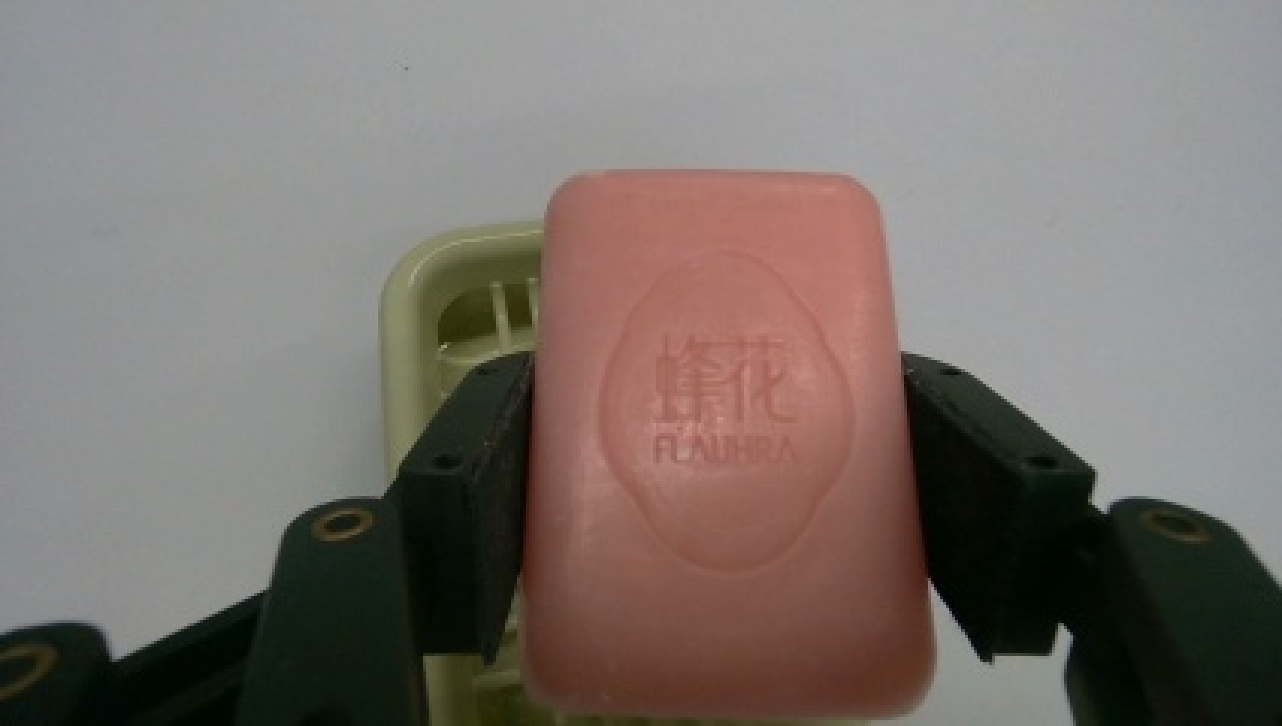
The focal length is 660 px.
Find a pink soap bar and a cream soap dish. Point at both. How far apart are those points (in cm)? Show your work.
Pink soap bar: at (727, 455), depth ≈ 7.4 cm
Cream soap dish: at (455, 297), depth ≈ 15.3 cm
Gap across the image ≈ 5.9 cm
Depth gap = 15.3 - 7.4 = 7.9 cm
Distance = √(gap across the image² + depth gap²) = √(5.9² + 7.9²) = 9.9 cm
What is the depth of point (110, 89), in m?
0.199
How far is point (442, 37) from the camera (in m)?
0.217
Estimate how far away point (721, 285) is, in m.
0.081
